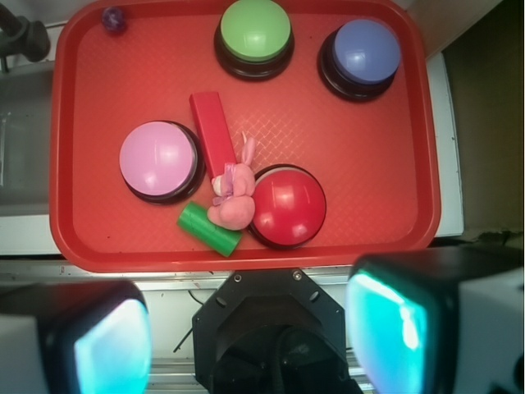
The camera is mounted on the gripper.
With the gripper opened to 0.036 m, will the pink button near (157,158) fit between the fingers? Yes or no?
no
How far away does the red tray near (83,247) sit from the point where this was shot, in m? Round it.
0.27 m
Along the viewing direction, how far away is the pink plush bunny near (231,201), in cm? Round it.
23 cm
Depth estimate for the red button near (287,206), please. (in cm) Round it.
25 cm
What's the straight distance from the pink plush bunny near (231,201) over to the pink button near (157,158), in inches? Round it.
3 in
